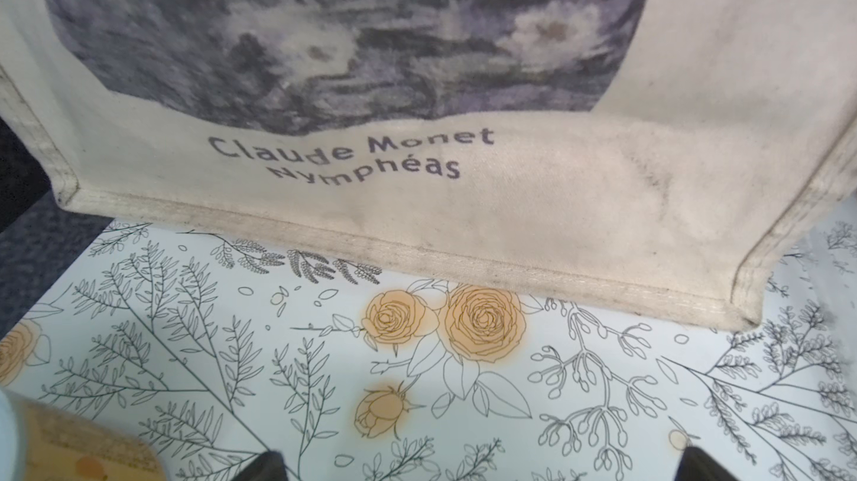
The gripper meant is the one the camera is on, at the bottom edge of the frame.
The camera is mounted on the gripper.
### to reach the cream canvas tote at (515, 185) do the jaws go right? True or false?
true

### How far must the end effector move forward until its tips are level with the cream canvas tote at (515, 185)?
8.1 cm

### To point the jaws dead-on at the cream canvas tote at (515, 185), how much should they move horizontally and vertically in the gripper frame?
right 1.6 cm and up 3.8 cm

